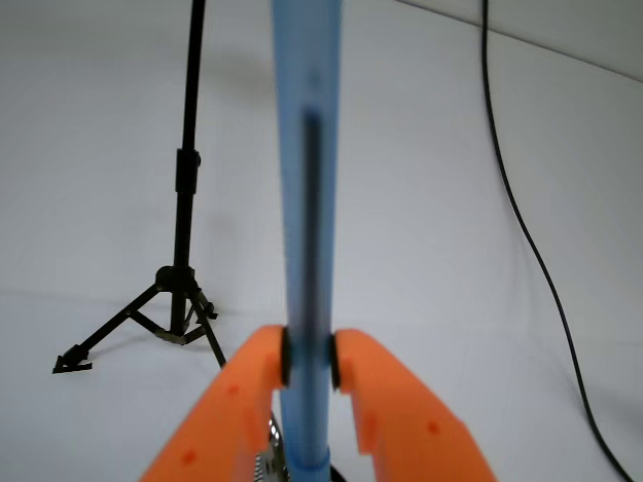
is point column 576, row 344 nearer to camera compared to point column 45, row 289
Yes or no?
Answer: no
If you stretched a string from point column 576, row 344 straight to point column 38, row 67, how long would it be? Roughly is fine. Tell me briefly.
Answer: ~81 cm
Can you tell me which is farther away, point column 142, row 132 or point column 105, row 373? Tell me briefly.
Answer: Point column 142, row 132 is further away.
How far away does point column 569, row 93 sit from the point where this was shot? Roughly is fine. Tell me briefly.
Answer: The depth is 47 cm.
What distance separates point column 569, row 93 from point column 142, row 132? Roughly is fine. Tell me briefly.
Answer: ~55 cm
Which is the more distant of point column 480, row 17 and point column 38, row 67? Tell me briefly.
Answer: Farther: point column 480, row 17
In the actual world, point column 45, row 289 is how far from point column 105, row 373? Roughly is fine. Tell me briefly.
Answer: Around 18 cm.
